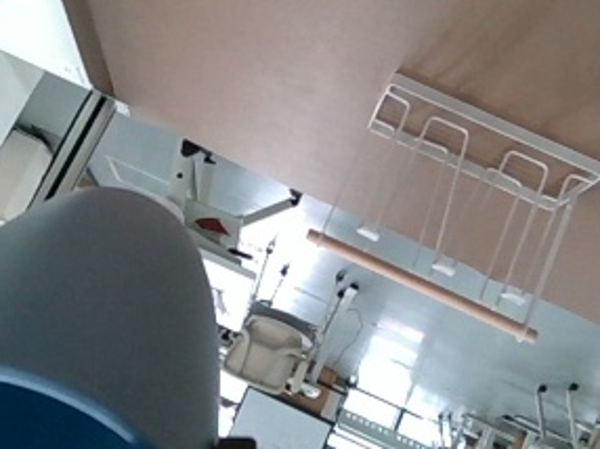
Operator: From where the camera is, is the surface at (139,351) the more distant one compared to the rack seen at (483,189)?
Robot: nope
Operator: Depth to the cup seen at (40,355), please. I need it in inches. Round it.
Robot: 5 in
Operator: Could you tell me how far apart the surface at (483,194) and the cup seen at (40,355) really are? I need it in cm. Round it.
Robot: 88 cm
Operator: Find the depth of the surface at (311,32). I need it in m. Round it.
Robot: 0.80 m
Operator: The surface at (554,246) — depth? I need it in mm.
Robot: 919 mm
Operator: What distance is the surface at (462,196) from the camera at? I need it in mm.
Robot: 1010 mm
